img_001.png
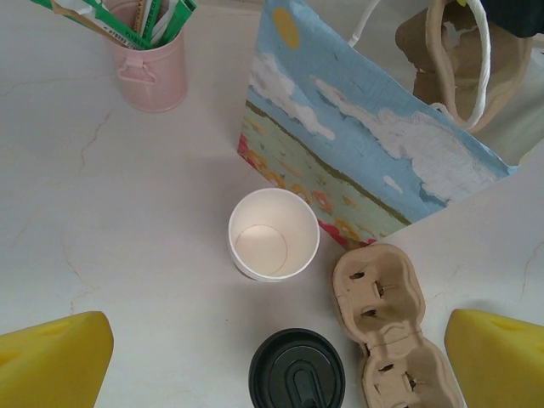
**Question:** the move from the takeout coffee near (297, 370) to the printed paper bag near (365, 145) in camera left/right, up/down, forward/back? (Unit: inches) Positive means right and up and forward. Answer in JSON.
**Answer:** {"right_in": 2.1, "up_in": 7.6, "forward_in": -0.9}

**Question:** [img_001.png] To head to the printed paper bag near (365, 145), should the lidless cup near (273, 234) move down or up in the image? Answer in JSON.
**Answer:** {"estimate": "up"}

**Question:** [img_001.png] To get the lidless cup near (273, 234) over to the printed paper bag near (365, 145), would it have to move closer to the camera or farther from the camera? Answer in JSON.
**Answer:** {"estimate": "closer"}

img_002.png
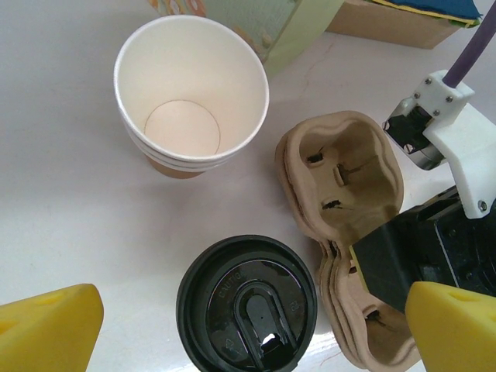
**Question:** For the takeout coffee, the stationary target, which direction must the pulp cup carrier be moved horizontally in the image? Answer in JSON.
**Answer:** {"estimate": "left"}

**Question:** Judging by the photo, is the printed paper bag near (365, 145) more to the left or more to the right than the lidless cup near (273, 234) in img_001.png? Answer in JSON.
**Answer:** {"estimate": "right"}

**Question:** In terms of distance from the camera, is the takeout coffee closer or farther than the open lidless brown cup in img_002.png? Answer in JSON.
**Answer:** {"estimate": "closer"}

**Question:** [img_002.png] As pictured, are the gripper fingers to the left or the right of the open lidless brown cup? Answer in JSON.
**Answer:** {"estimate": "right"}

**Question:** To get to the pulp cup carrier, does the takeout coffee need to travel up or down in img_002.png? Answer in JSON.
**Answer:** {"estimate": "up"}

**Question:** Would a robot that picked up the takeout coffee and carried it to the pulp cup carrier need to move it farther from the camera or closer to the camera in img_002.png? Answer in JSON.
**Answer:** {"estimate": "farther"}

